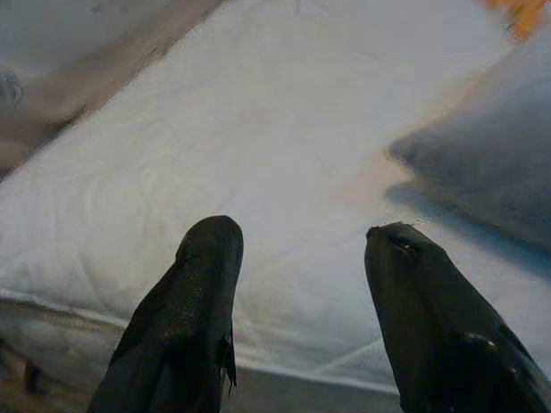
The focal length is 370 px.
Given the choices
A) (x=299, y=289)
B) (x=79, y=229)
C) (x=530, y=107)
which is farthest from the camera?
(x=79, y=229)

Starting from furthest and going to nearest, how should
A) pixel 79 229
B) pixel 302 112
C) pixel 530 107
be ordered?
pixel 302 112, pixel 79 229, pixel 530 107

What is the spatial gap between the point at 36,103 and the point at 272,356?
1.705 ft

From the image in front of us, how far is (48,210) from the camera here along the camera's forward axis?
44.1 centimetres

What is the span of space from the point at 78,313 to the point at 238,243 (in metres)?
0.374

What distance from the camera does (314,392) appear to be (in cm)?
36.8

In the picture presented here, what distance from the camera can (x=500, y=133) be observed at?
0.953 ft

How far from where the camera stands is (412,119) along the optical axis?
1.673 feet

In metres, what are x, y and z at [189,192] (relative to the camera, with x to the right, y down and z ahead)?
(-0.103, -0.016, 0.438)

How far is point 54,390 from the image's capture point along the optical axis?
1.940 ft

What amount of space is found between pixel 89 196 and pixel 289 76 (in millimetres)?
391

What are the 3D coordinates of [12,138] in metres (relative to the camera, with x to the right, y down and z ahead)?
(-0.385, -0.099, 0.531)

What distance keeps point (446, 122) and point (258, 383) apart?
314 millimetres

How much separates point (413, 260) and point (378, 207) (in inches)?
12.89

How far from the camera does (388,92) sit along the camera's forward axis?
0.571 meters

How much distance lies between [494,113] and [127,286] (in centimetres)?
38.0

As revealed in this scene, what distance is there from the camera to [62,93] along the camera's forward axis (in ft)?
1.982

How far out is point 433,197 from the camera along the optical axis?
1.290ft

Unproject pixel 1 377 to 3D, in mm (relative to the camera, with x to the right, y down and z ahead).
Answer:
(-442, 276, 584)

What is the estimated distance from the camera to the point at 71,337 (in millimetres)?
427

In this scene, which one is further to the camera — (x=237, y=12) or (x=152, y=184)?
(x=237, y=12)

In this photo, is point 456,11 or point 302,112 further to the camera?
point 456,11
